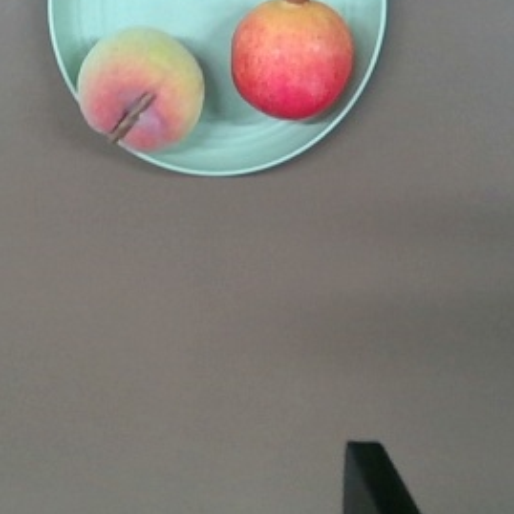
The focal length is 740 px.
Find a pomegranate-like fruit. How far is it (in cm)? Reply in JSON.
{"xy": [291, 46], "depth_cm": 44.1}
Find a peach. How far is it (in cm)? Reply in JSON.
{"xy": [138, 79], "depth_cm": 45.7}
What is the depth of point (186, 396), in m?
0.570
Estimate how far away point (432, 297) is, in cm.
54.6
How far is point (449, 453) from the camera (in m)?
0.567
